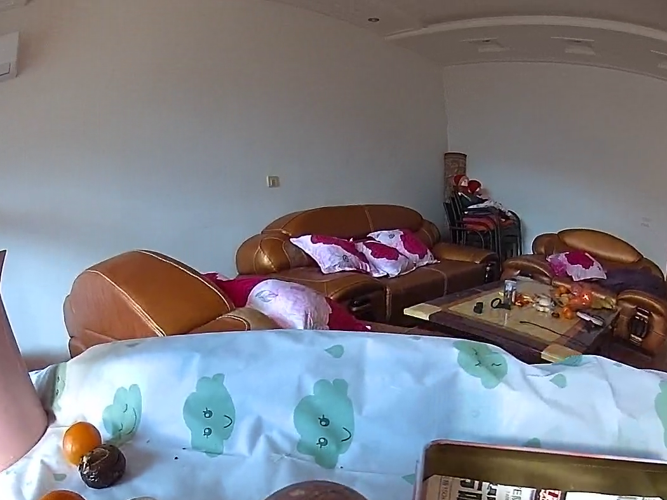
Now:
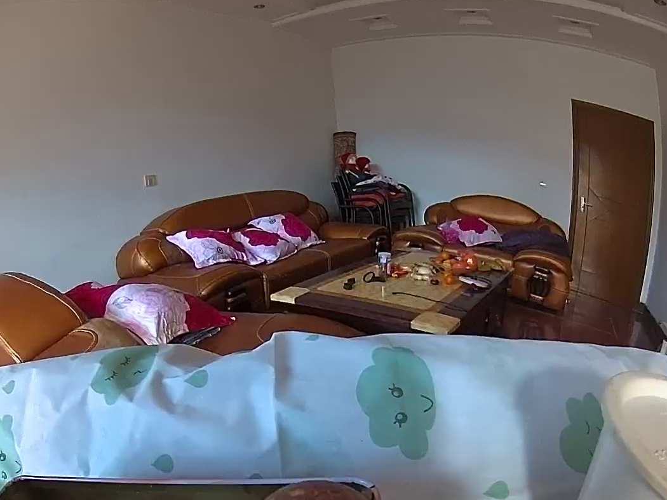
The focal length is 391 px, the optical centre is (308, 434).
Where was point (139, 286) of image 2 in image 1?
[282, 282]
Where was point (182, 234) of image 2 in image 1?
[307, 237]
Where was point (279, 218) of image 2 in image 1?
[398, 233]
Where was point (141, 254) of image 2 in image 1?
[265, 252]
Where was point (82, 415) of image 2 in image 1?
[450, 393]
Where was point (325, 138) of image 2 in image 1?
[436, 158]
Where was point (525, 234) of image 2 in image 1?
[628, 273]
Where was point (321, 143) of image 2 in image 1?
[432, 162]
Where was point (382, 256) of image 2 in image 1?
[508, 283]
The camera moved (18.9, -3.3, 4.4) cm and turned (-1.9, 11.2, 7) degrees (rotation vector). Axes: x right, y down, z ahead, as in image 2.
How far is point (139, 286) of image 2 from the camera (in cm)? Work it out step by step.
Match in image 1: (282, 282)
Lens distortion: too large to triangulate
Estimated depth ≈ 126.0 cm
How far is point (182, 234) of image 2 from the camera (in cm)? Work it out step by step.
Match in image 1: (307, 237)
Lens distortion: too large to triangulate
Estimated depth ≈ 213.9 cm
